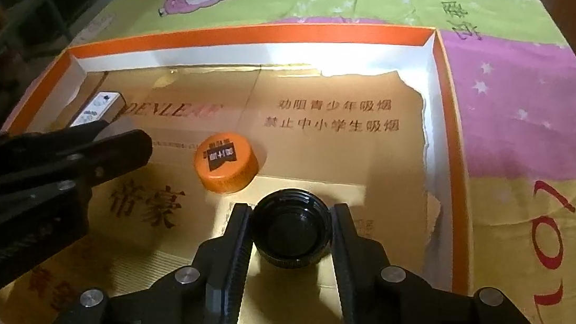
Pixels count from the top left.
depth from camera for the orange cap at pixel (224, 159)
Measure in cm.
14.8 cm
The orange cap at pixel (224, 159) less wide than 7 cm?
Yes
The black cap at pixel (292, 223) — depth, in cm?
11.7 cm
